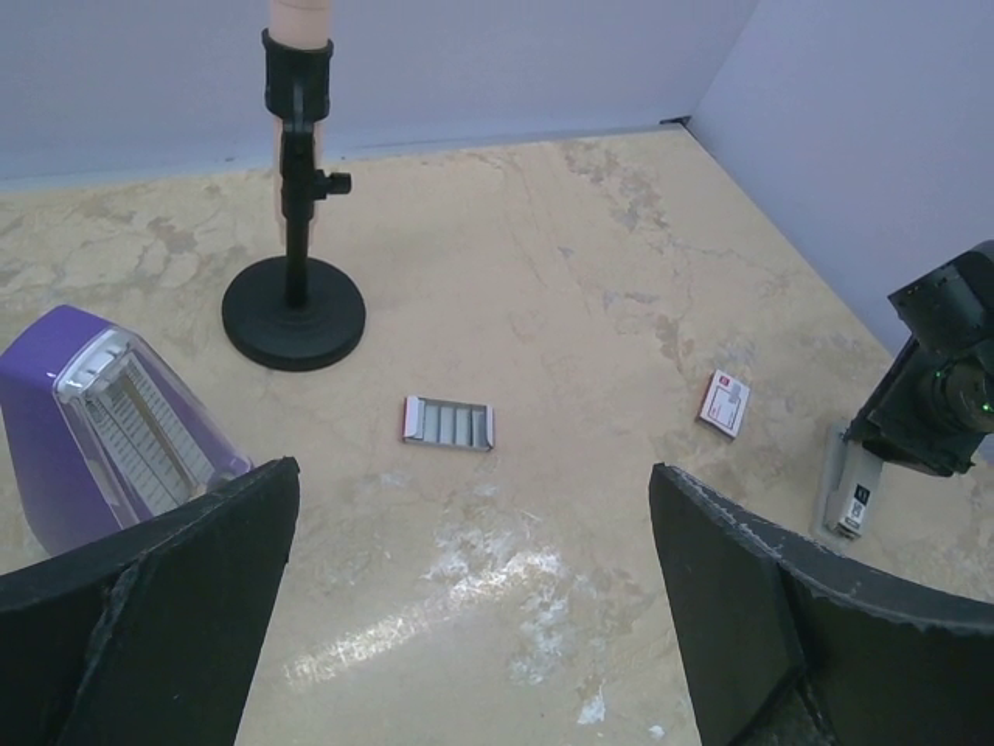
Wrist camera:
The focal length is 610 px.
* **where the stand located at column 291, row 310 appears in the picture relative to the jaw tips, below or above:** Above.
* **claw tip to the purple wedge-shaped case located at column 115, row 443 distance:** 0.190 meters.
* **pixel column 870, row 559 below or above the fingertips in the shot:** Below.
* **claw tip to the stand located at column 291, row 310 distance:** 0.391 meters.
